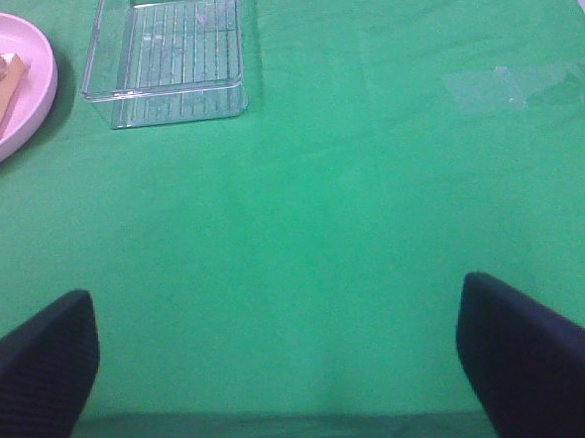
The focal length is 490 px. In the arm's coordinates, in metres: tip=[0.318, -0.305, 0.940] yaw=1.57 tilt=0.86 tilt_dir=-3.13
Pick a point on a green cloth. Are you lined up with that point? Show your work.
Green cloth: pixel (273, 256)
Going straight down, the gripper lands at: (266, 401)
Error right in the picture ≈ 0.006 m
Error up in the picture ≈ 0.097 m
Picture right, in the arm's axes = (cos(yaw), sin(yaw)) = (cos(1.57), sin(1.57)) = (0.001, 1.000)
Picture up, in the arm's axes = (-sin(yaw), cos(yaw)) = (-1.000, 0.001)
Move = error right · picture right + error up · picture up = 0.006 · (0.001, 1.000) + 0.097 · (-1.000, 0.001) = (-0.097, 0.006) m
Target = tip + move = (0.318, -0.305) + (-0.097, 0.006) = (0.221, -0.299) m
Length of the move = √((-0.097)² + 0.006²) = 0.097 m
Lined up (within 0.02 m)? 0.097 ≥ 0.02, so no
